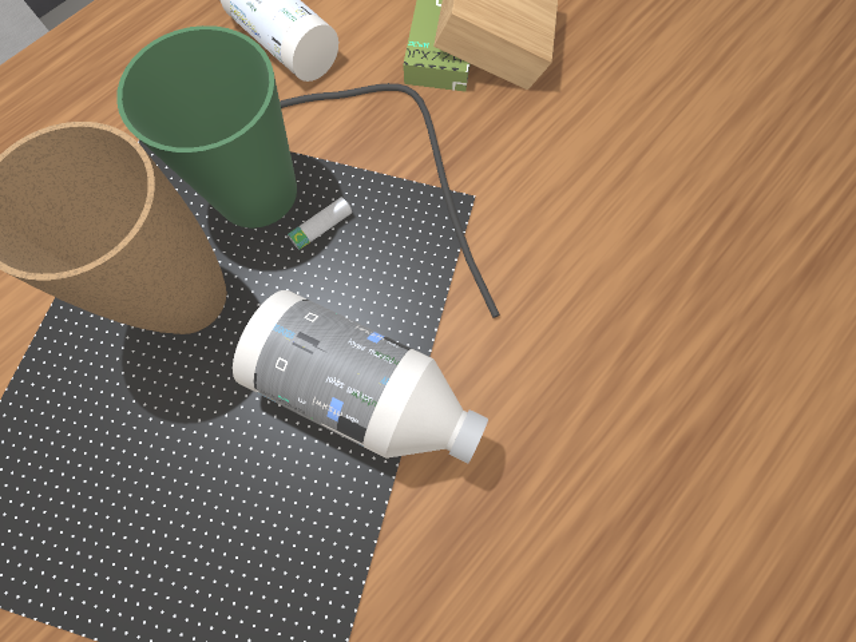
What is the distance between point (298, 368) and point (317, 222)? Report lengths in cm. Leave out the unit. 13
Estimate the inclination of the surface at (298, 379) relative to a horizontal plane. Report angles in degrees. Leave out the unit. 30
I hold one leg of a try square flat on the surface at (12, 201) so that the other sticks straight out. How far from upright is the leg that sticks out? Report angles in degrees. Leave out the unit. 89
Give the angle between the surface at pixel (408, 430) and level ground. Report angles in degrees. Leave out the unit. 45
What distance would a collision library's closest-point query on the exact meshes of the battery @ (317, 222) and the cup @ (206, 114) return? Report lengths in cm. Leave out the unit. 2
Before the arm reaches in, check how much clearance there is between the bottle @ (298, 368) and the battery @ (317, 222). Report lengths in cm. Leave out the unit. 5
